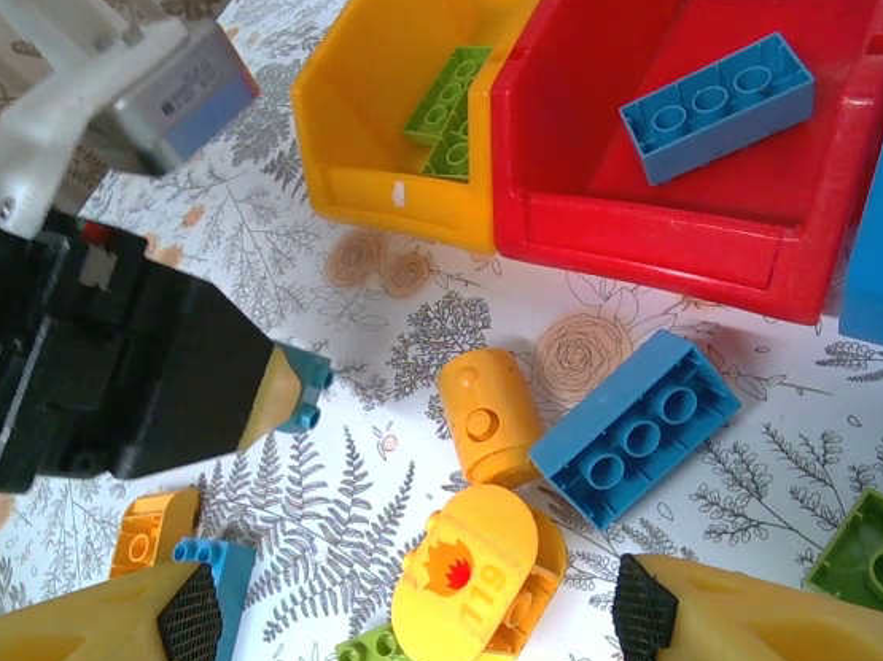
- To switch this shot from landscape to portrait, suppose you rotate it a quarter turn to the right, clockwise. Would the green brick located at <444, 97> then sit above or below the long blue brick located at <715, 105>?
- Above.
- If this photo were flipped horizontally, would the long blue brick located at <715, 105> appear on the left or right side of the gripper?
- Left.
